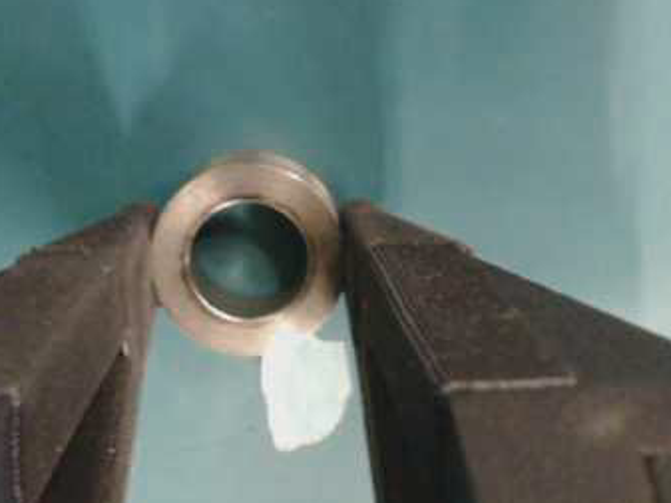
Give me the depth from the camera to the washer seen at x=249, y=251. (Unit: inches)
6.1
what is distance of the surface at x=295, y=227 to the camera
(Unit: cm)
15.6
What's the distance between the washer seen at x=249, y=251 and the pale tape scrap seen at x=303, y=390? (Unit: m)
0.020
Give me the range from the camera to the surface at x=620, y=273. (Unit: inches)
6.1
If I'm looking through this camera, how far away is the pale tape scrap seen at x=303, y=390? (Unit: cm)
16.1
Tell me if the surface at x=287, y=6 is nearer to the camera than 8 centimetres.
no
